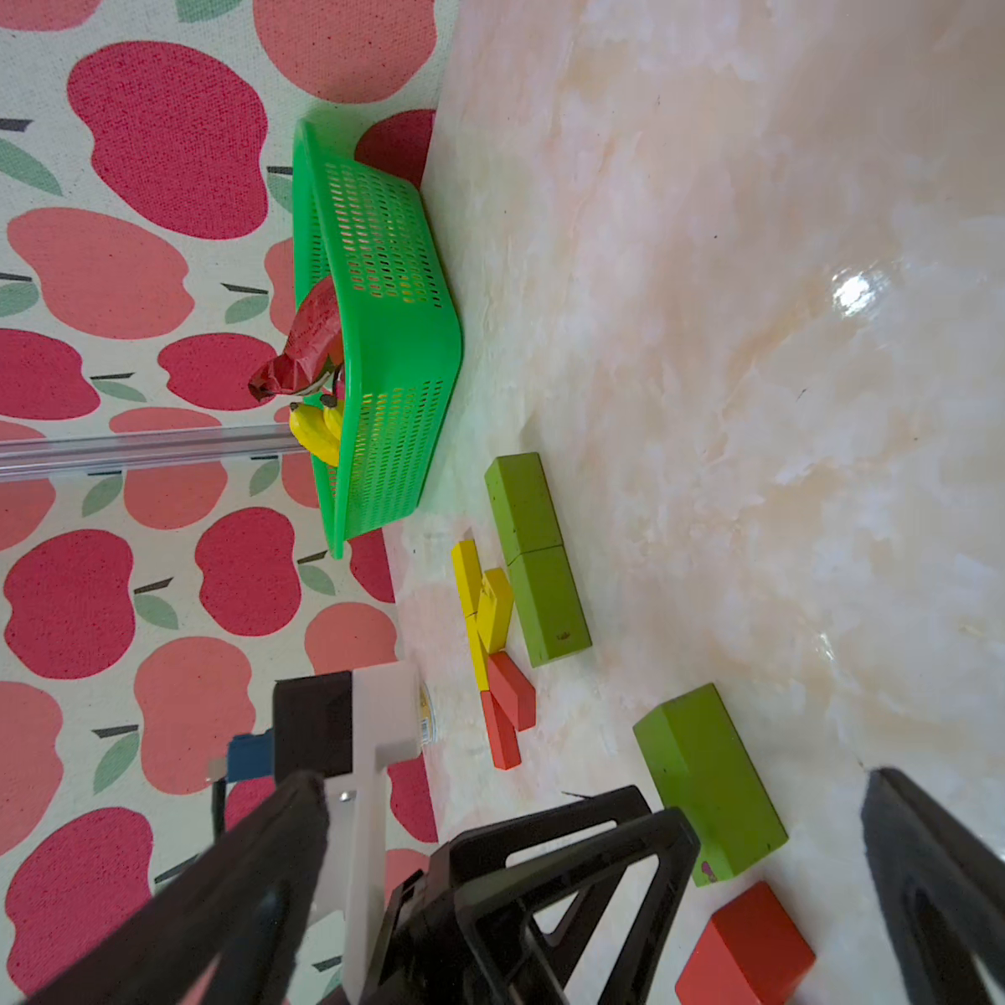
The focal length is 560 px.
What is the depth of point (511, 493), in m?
0.35
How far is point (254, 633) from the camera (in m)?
0.82
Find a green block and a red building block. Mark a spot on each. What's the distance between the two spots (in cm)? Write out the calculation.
Green block: at (693, 748), depth ≈ 22.7 cm
Red building block: at (754, 957), depth ≈ 20.9 cm
Difference in the image plane ≈ 6.8 cm
Depth difference = 22.7 - 20.9 = 1.8 cm
Straight-line distance = sqrt(difference in the image plane^2 + depth difference^2) = sqrt(6.8^2 + 1.8^2) = 7.0 cm
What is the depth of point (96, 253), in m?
0.55
